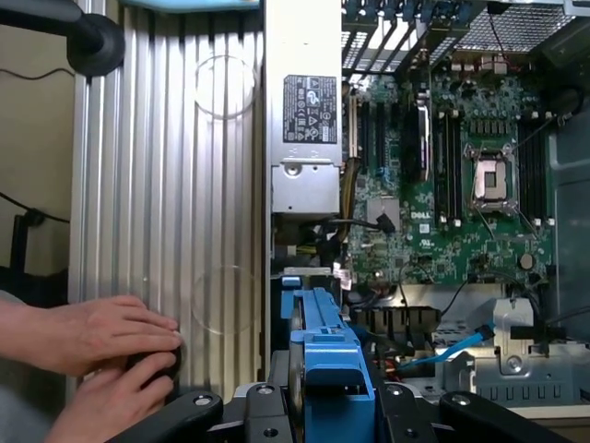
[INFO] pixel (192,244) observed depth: 492mm
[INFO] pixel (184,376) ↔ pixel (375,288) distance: 280mm
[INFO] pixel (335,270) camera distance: 424mm
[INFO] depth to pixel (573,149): 477mm
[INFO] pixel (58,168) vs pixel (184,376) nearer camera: pixel (184,376)
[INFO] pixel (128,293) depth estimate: 483mm
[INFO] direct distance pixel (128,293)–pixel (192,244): 107mm
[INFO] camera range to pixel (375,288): 482mm
